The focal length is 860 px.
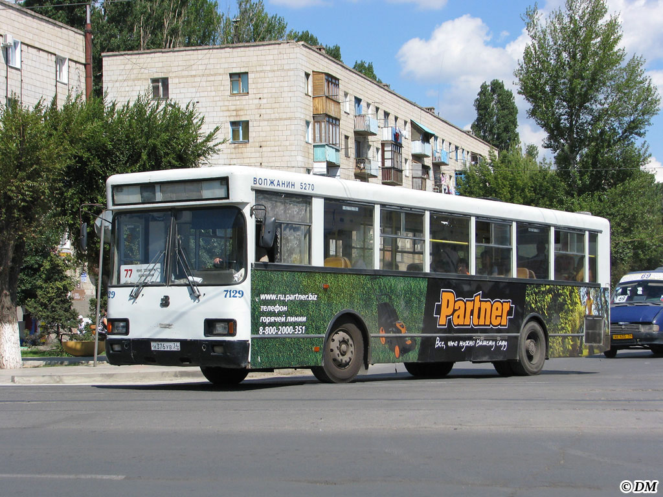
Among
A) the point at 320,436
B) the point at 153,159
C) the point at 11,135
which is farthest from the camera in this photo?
the point at 153,159

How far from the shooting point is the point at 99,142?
23.8 meters

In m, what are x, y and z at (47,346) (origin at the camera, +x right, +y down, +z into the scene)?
(-10.90, 3.76, 33.19)

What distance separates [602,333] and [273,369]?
8558mm

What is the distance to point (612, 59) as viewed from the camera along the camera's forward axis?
158ft

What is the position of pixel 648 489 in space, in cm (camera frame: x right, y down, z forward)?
(210, 160, 573)

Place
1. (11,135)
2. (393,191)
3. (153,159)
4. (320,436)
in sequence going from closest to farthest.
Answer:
(320,436), (393,191), (11,135), (153,159)

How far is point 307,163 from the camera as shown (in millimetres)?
49656

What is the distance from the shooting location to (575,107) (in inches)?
1932

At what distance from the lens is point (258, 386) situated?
42.6 feet

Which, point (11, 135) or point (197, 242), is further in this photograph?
point (11, 135)

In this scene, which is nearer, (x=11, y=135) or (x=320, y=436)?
(x=320, y=436)

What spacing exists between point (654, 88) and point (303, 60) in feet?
64.5

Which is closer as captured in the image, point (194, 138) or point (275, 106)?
point (194, 138)

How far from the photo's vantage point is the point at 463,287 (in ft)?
48.1

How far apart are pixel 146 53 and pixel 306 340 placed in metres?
43.1

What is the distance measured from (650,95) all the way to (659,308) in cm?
2576

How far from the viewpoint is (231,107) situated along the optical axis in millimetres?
50156

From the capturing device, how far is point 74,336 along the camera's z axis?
31062 mm

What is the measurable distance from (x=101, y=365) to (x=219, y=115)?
3235 centimetres

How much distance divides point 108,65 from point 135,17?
27.9ft

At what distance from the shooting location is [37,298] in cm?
3353

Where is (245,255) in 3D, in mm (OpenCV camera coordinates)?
(-1109, 96, 11094)
